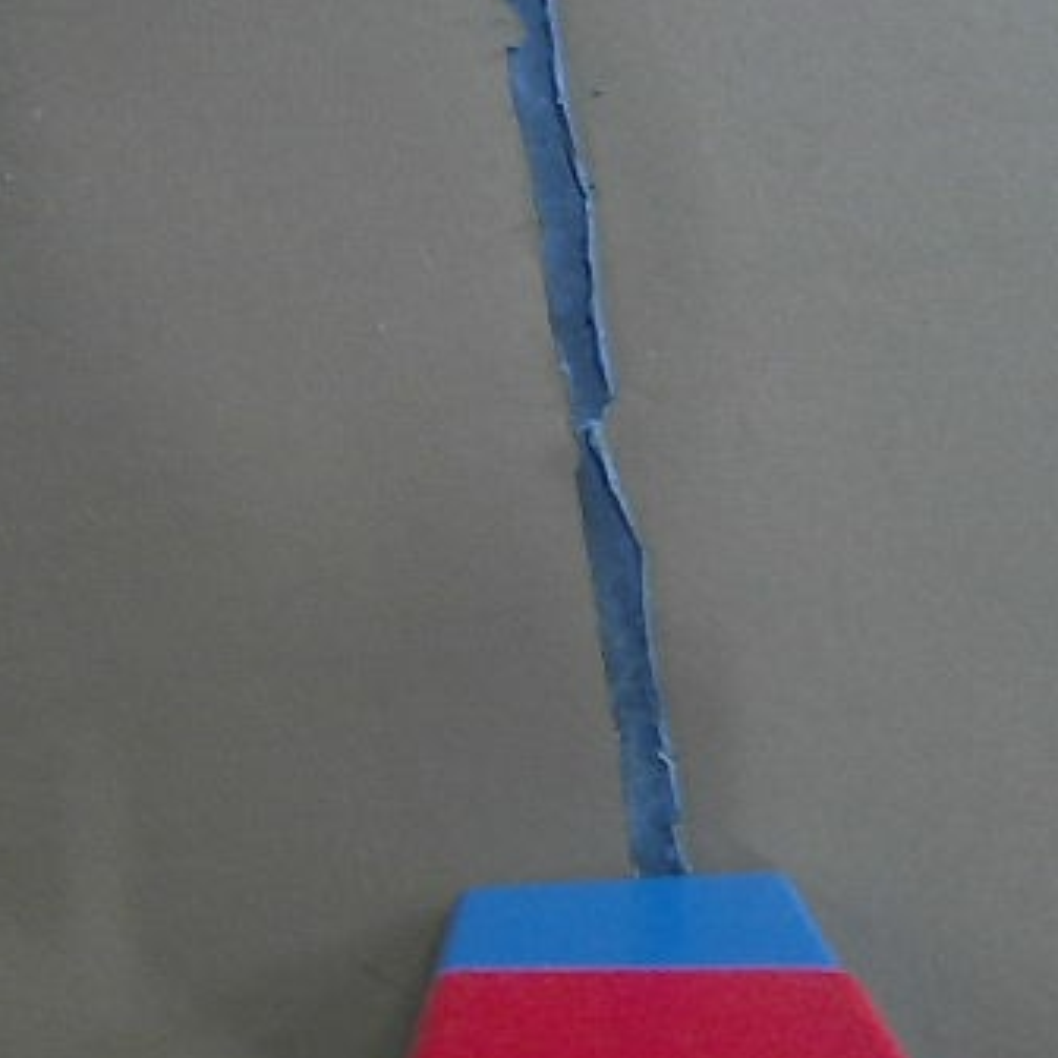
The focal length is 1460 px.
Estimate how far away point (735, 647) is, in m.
0.221
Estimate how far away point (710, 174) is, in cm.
22.0
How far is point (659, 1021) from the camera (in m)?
0.158
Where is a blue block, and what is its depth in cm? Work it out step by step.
Location: (719, 917)
Edge pixels: (451, 923), (813, 920)
Size in the image = √((813 - 451)² + (923 - 920)²) = 362 px
Real size ≈ 4.9 cm
Depth = focal length · real size / size in the image = 1460 · 4.9 / 362 = 19.8 cm
